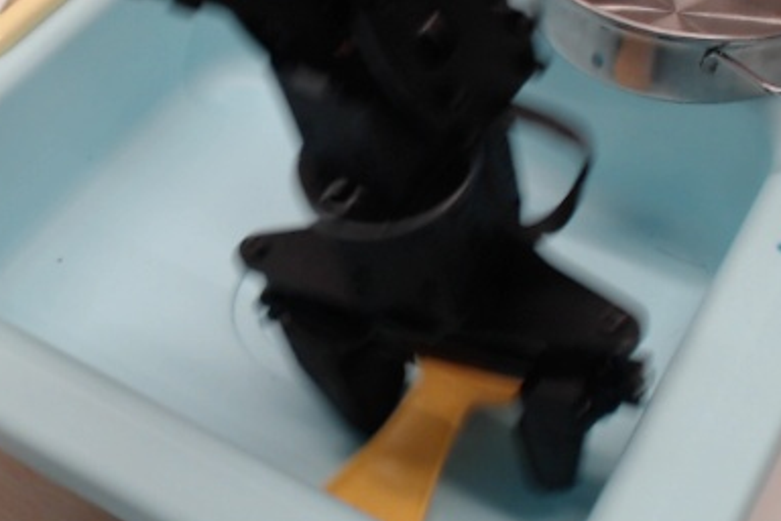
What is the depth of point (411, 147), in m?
0.253
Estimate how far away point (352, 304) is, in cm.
30.4
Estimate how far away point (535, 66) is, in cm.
26.2
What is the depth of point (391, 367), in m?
0.359
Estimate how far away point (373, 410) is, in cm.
35.2
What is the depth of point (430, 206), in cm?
25.9
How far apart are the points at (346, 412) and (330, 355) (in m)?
0.029
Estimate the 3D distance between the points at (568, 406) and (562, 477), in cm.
3.8
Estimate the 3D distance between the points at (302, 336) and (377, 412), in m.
0.047
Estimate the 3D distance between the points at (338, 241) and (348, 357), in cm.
6.0
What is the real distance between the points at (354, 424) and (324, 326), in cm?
4.0
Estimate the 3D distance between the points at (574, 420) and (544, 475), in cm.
3.5
